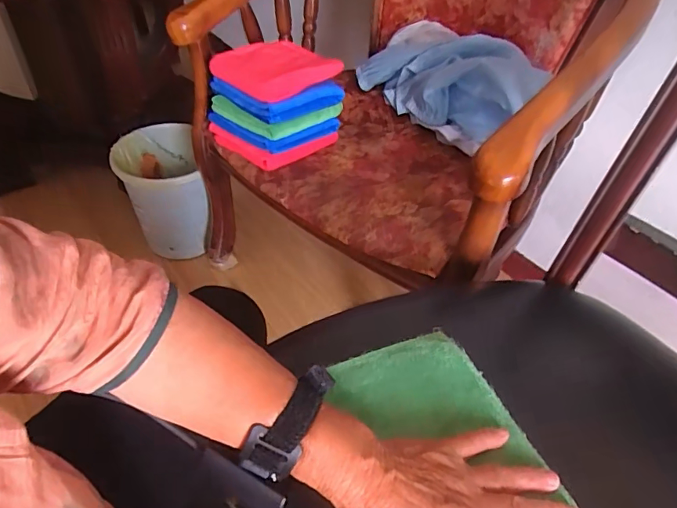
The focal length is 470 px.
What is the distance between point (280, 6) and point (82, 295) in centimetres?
88.4

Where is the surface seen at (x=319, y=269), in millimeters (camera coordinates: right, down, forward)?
(-56, 43, 1321)

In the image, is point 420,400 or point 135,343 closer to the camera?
point 135,343

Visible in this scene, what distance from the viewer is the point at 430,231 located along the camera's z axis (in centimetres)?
67.9

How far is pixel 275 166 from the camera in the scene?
808mm

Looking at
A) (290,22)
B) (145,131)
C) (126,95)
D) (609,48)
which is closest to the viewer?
(609,48)

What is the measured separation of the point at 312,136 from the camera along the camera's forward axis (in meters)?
0.830

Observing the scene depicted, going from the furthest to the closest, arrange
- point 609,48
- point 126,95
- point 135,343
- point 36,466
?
1. point 126,95
2. point 609,48
3. point 135,343
4. point 36,466

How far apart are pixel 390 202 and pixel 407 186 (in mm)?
53

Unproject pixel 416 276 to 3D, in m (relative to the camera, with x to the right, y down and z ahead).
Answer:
(0.111, 0.032, 0.686)

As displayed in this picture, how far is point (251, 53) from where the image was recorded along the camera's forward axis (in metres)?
0.805

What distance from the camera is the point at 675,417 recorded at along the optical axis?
55.3 centimetres

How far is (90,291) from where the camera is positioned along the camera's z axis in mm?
281

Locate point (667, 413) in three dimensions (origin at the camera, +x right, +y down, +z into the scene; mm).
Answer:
(373, 182, 561)

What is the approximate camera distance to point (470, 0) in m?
0.911

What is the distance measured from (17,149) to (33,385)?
156.6 cm

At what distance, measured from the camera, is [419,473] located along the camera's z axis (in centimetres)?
33.4

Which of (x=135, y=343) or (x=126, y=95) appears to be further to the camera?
(x=126, y=95)

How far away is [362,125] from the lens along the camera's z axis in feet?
3.174

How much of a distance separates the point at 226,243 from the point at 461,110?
65.1cm

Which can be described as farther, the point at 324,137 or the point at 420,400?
the point at 324,137

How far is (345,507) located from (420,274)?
41.2 cm

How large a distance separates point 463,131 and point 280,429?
709 millimetres
